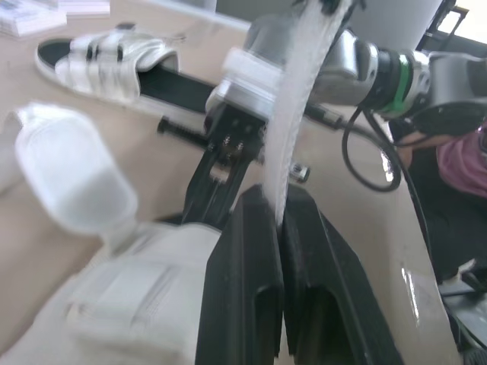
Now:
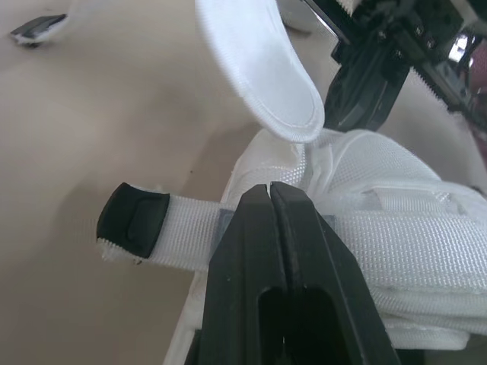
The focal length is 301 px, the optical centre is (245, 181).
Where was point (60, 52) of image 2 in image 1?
[8, 199]
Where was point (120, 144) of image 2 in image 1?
[31, 259]
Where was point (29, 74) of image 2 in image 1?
out of view
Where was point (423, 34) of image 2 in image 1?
[238, 141]
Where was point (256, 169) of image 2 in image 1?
[90, 266]
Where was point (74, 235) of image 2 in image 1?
out of view
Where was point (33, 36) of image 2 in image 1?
out of view
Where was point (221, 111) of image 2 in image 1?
hidden
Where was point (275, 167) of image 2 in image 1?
[102, 263]
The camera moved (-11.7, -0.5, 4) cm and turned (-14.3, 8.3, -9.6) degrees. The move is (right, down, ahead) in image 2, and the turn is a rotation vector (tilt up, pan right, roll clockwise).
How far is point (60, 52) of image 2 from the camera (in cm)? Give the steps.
Match in image 1: (8, 199)
Lens distortion: too large to triangulate
Estimated depth ≈ 15.7 cm
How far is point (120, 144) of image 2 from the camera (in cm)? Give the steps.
Match in image 1: (31, 259)
Lens distortion: too large to triangulate
Estimated depth ≈ 14.0 cm
